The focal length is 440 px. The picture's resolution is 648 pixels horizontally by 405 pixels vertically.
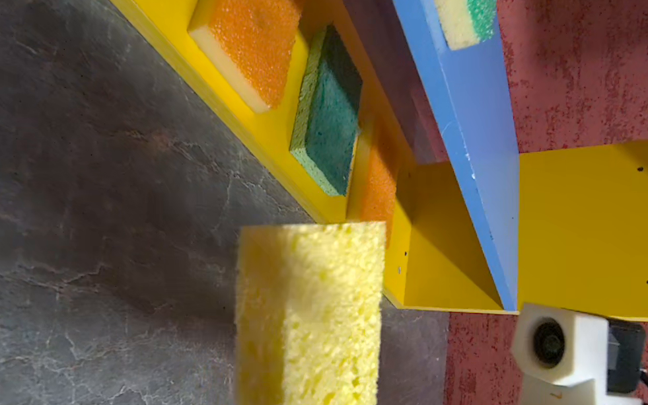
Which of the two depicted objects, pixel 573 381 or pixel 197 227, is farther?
pixel 197 227

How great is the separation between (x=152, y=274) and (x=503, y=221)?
321 mm

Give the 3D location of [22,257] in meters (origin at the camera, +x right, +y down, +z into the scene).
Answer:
(-0.124, 0.022, 0.178)

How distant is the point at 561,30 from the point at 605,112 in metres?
0.176

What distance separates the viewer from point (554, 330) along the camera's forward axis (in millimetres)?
203

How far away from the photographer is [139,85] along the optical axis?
0.240m

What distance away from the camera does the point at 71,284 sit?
7.67 inches

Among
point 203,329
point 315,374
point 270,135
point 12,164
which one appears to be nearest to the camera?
point 315,374

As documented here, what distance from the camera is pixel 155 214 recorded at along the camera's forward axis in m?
0.241

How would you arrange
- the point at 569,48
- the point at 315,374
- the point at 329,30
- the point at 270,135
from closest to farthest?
the point at 315,374, the point at 270,135, the point at 329,30, the point at 569,48

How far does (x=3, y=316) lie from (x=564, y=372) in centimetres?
23.3

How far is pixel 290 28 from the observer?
1.045ft

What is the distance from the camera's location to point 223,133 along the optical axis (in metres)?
0.297

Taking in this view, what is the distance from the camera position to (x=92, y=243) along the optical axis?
0.676 feet

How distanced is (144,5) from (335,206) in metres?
0.225

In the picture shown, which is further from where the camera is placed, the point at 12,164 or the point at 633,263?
the point at 633,263

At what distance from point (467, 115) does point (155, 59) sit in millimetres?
185

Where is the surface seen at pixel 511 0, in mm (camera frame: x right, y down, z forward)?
(224, -223, 570)

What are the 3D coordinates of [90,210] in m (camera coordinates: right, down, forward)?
(-0.111, 0.004, 0.207)

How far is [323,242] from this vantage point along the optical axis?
0.405ft

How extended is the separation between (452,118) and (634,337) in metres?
0.132

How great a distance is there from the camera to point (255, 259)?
0.363 ft

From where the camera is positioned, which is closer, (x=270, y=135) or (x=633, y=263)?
(x=270, y=135)
